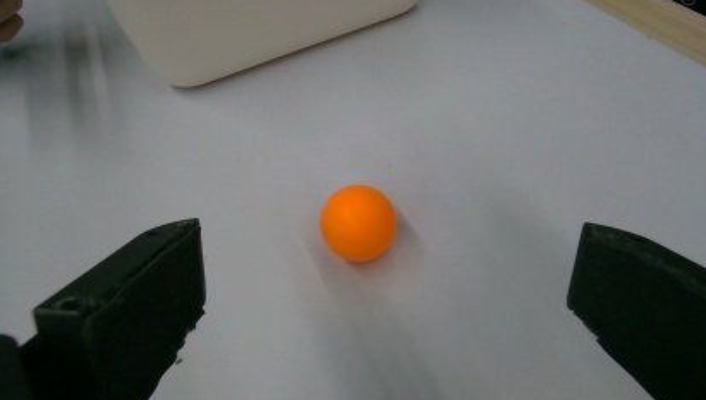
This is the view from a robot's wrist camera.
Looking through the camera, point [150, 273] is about 0.060 metres away.
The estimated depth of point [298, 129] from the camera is 0.268 metres.
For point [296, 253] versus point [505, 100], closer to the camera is point [296, 253].
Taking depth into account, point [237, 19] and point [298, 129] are 0.088 metres apart.
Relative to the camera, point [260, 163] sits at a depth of 0.254 metres.
